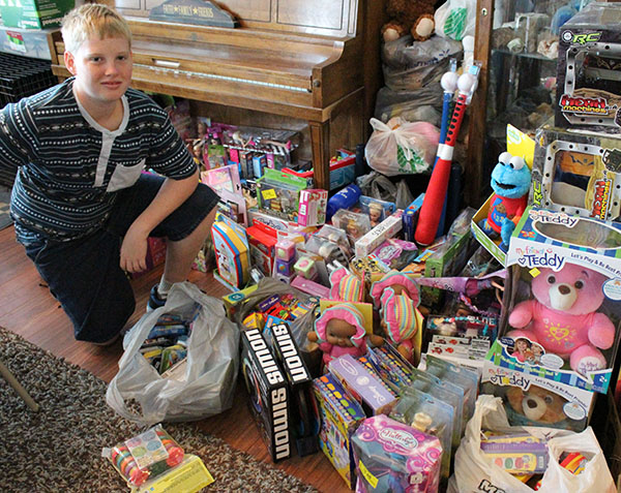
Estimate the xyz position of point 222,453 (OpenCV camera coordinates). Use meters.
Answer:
(-0.24, 0.57, 1.73)

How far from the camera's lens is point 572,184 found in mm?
1662

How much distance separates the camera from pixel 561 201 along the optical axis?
1.70 metres

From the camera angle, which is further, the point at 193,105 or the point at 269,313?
the point at 193,105

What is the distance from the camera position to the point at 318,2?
2402mm

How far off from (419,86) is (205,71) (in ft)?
2.74

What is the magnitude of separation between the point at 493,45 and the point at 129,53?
121cm

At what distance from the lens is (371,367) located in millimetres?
1695

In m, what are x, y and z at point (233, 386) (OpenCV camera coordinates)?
(-0.22, 0.41, 1.84)

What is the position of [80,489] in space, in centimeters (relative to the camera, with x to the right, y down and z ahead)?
(-60, 63, 165)

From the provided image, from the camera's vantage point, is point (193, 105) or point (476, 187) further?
point (193, 105)

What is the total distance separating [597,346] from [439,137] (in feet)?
3.47

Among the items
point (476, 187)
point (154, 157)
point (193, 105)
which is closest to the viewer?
point (154, 157)

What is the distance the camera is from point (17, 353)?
210 centimetres

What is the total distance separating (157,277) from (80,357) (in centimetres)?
50

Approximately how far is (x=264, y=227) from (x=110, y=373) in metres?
0.82

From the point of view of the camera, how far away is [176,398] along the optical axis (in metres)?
1.73

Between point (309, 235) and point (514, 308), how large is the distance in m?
0.92

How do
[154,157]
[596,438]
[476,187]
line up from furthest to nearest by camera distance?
[476,187] → [154,157] → [596,438]

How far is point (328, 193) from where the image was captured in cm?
252

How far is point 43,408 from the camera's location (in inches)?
74.1

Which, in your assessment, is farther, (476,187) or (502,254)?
(476,187)

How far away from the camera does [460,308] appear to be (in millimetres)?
1973
